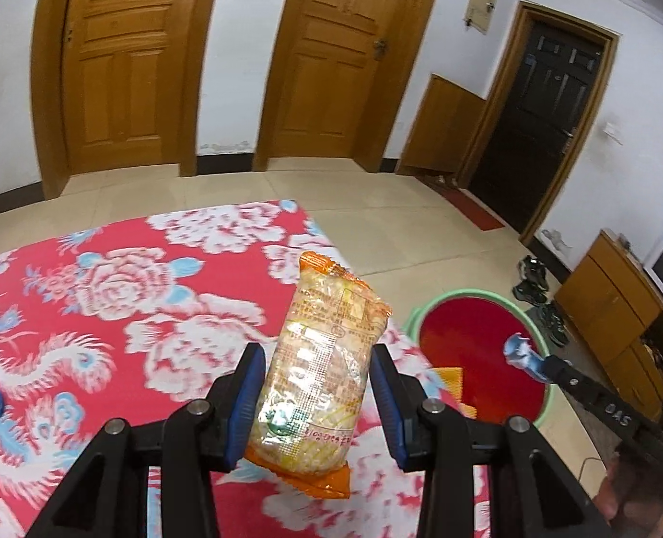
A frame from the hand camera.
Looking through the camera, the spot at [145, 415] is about 173 millimeters away.
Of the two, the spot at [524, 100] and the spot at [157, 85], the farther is the spot at [524, 100].
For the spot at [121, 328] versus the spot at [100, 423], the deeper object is the spot at [121, 328].
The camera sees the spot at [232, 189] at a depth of 1506 millimeters.
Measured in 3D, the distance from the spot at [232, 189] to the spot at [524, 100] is 2486 millimeters.
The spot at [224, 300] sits 279 millimeters from the camera.
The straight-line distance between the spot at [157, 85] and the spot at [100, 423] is 1772 millimeters.
